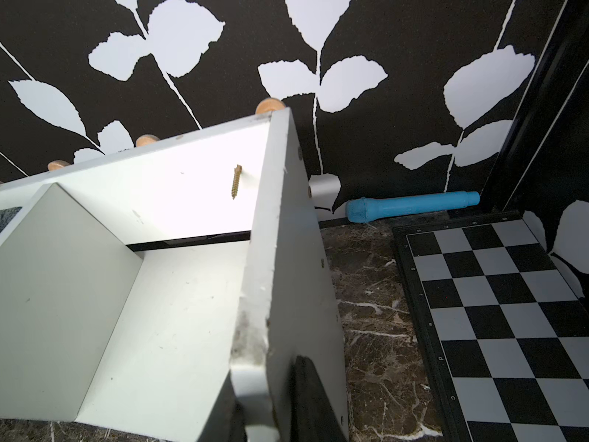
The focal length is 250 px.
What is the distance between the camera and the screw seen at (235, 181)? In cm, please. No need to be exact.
15 cm

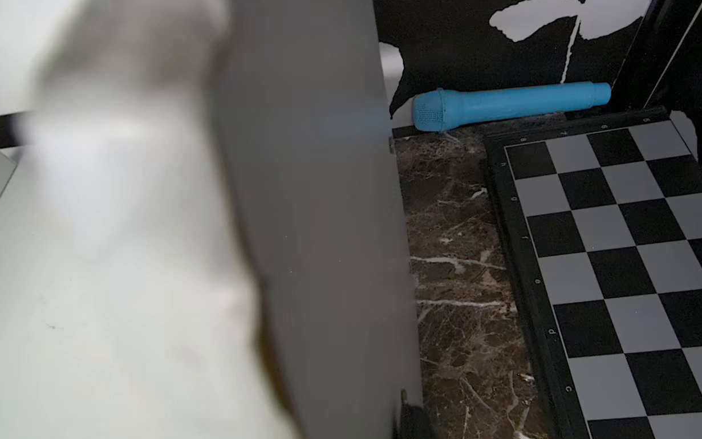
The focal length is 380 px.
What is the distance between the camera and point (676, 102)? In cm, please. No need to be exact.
40 cm

